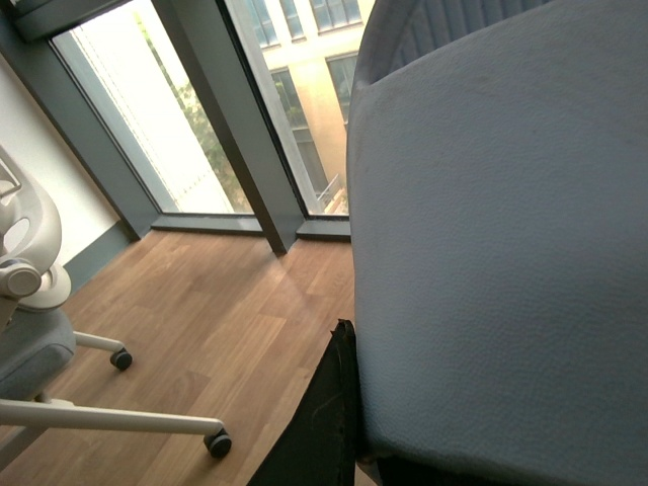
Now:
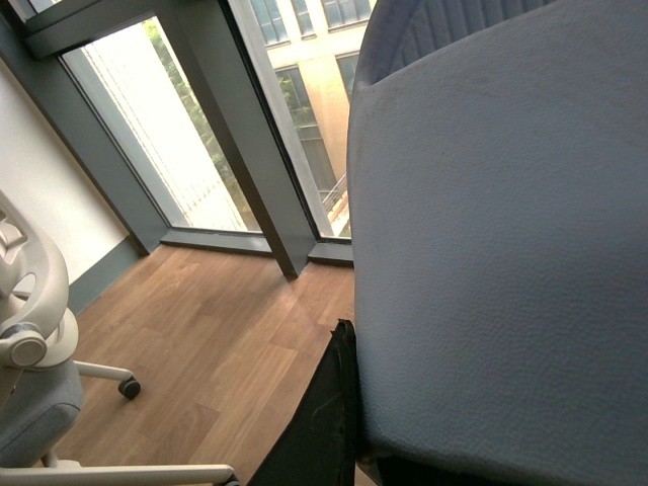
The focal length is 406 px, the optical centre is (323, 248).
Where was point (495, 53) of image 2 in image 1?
on the gripper
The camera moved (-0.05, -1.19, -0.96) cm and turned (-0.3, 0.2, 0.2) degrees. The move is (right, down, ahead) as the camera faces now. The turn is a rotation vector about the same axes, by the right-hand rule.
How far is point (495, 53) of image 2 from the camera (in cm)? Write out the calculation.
In image 1: it moves with the camera, so can't triangulate
Depth ≈ 6.8 cm
